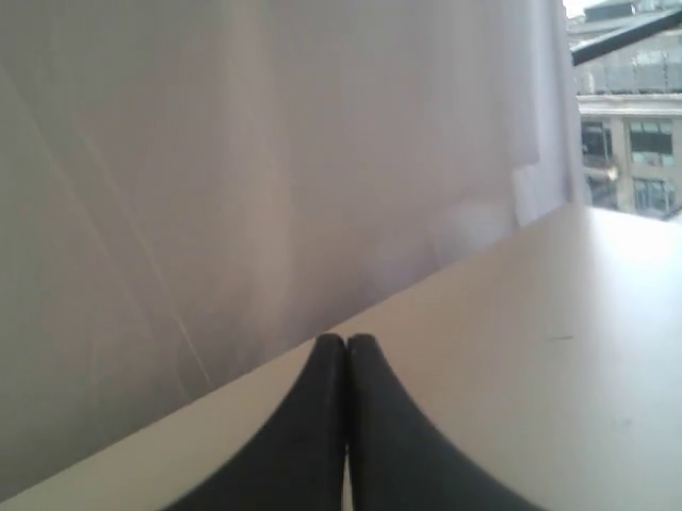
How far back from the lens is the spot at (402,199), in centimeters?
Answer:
84.5 centimeters
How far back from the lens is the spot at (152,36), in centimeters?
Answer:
62.3 centimeters
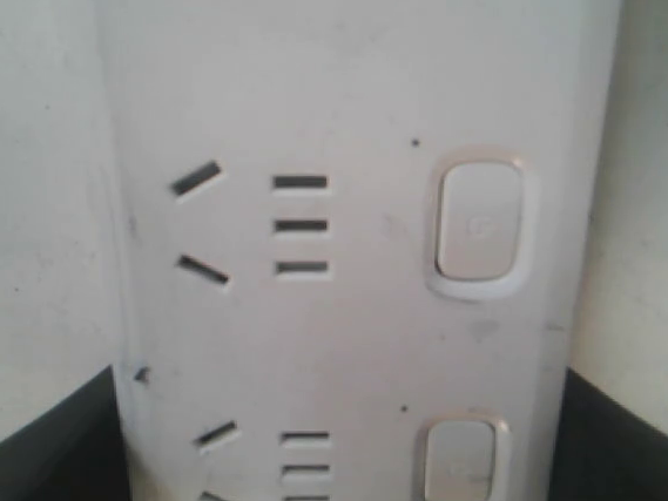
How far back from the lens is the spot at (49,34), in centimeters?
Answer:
9.0 centimeters
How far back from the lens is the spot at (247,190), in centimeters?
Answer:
6.3 centimeters
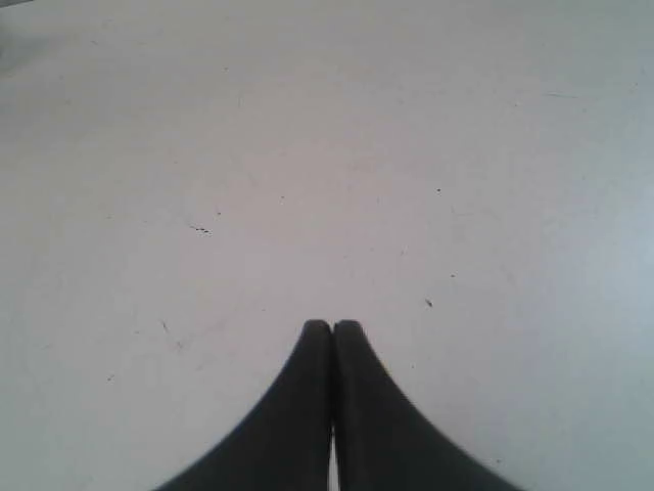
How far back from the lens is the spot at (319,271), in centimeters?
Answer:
25.8 centimeters
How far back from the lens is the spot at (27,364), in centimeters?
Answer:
23.6 centimeters
